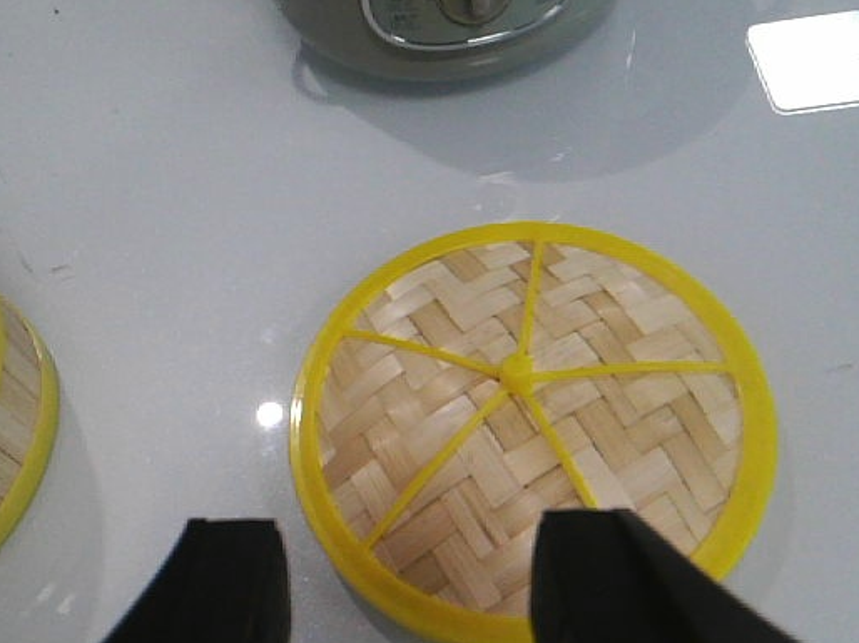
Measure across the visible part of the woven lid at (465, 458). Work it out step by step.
True size: about 21.9 cm
Edges: (314, 527), (743, 332)
Size in pixels = sqrt((743 - 314)^2 + (527 - 332)^2) = 471 px
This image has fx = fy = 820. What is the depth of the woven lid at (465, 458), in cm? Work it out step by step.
Depth = focal length * true size / size in pixels = 820 * 21.9 / 471 = 38.1 cm
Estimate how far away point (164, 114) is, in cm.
56.6
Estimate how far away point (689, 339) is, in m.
0.385
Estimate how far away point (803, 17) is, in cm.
52.5
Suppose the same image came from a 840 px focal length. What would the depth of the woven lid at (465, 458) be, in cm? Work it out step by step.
Depth = focal length * true size / size in pixels = 840 * 21.9 / 471 = 39.1 cm
